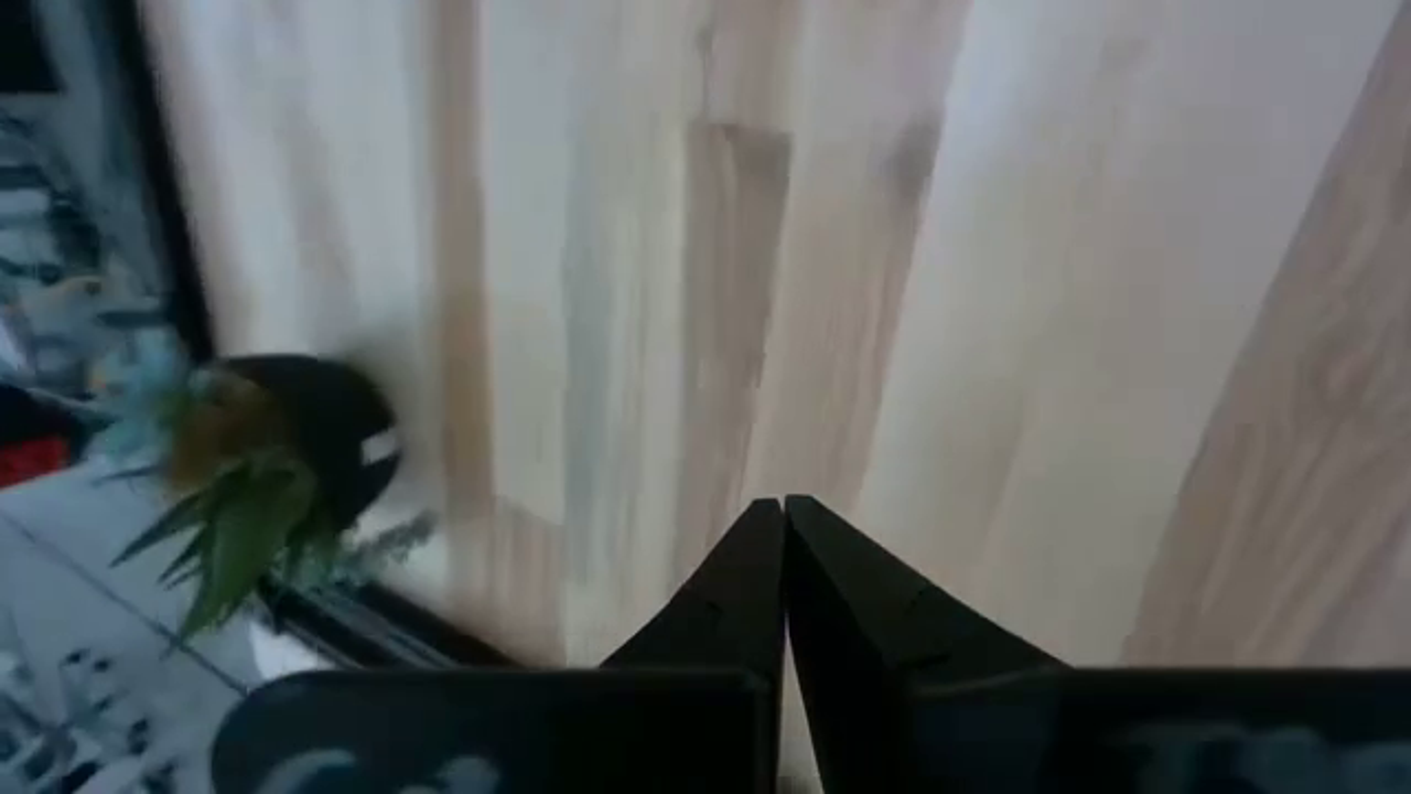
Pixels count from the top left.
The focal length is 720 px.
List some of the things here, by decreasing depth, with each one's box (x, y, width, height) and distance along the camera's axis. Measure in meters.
1. black plant pot: [216, 355, 183, 177], 0.338 m
2. green potted plant: [93, 355, 339, 285], 0.296 m

